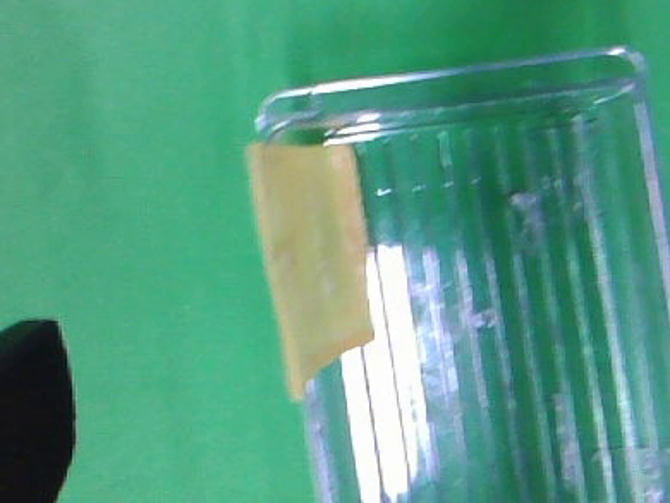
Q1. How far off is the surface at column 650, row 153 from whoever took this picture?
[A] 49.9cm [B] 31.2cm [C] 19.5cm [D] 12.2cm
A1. B

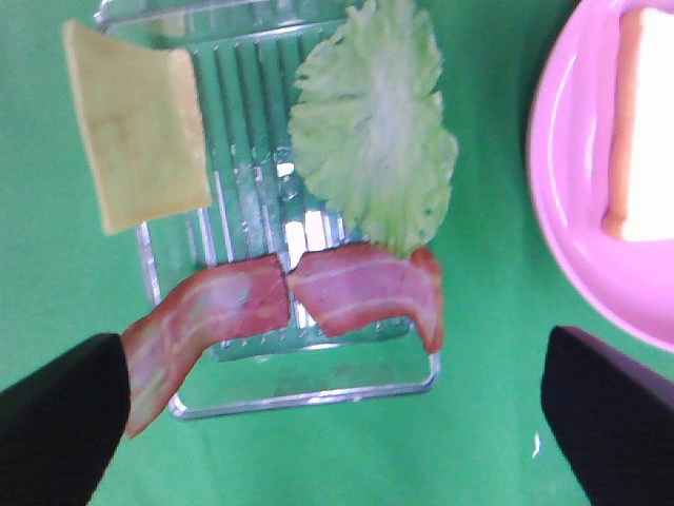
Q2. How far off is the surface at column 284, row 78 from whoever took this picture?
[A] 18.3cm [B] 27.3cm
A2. B

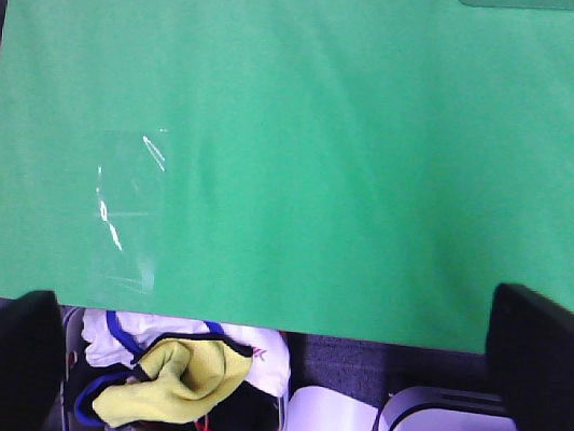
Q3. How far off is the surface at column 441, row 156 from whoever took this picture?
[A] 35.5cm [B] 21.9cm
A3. A

